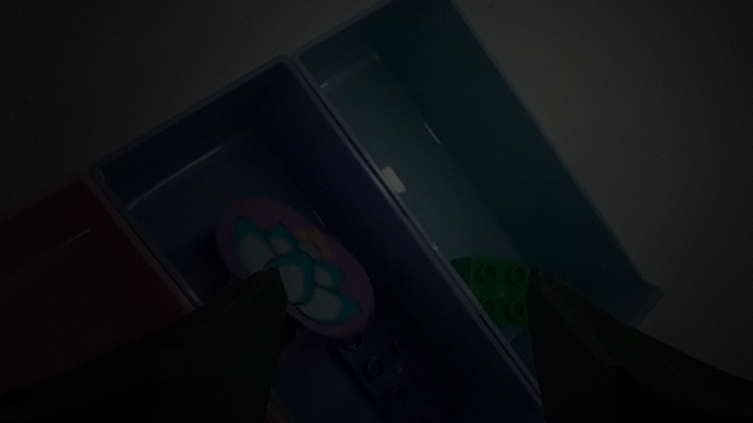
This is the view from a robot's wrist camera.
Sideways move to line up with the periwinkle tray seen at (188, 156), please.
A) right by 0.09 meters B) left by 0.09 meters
B)
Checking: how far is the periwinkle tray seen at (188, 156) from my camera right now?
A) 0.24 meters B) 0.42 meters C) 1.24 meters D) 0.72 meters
A)
